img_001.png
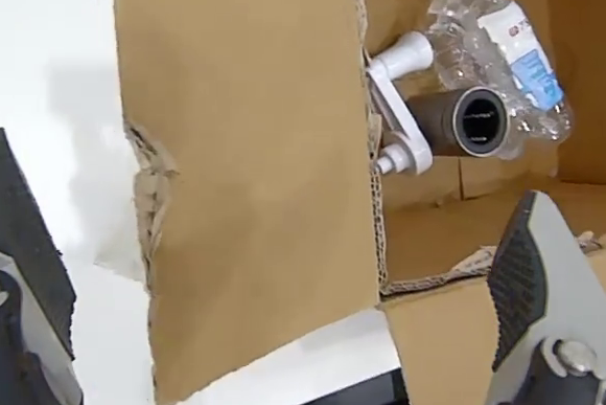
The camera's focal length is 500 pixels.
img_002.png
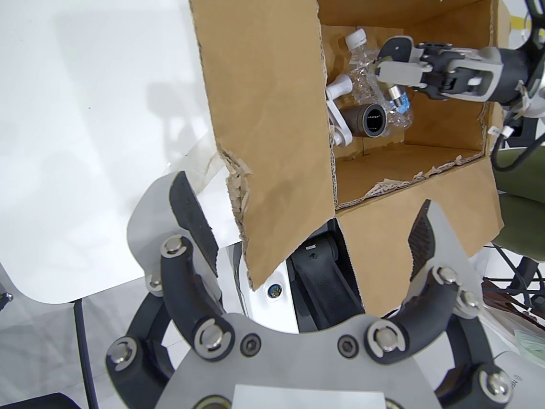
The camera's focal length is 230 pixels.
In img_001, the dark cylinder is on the right.
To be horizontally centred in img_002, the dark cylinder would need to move left.
